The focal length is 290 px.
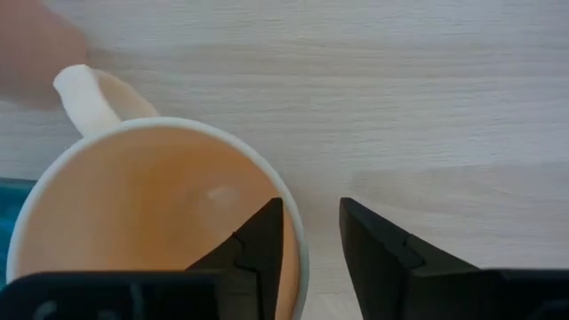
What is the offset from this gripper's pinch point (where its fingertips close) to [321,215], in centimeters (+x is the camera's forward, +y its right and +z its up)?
(5.8, 1.0, -1.2)

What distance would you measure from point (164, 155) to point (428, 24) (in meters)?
0.172

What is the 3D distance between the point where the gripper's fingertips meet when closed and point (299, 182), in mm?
60

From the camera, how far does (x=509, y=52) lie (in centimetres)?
17.6

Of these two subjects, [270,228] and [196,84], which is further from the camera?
[196,84]

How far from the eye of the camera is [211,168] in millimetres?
156

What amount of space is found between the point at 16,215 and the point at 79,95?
0.234 feet

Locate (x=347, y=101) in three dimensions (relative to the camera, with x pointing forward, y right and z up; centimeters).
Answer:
(17.3, 3.6, 3.7)

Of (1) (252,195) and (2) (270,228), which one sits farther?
(1) (252,195)

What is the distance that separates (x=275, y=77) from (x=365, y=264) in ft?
0.417

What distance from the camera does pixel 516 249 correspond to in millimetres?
165

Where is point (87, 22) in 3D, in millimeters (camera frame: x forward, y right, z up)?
(177, -124, 87)

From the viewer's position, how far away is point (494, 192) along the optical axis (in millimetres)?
168

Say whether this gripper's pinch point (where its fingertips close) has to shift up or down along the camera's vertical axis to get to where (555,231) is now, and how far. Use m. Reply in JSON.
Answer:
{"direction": "down", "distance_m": 0.021}

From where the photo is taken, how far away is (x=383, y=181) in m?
0.169

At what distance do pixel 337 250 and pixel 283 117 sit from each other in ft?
0.275

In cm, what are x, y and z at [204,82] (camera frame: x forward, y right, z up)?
(17.5, -5.0, 4.9)

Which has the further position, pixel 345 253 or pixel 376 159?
pixel 376 159

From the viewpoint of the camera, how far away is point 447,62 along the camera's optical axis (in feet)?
0.577

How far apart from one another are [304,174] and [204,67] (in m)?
0.090

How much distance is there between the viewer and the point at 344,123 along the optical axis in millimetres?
172

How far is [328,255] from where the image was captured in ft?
0.544

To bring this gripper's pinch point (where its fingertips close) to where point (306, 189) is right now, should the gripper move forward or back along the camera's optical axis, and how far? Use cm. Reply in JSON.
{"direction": "forward", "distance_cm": 5.9}

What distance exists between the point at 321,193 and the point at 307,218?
1.7cm

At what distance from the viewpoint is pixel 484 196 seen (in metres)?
0.168
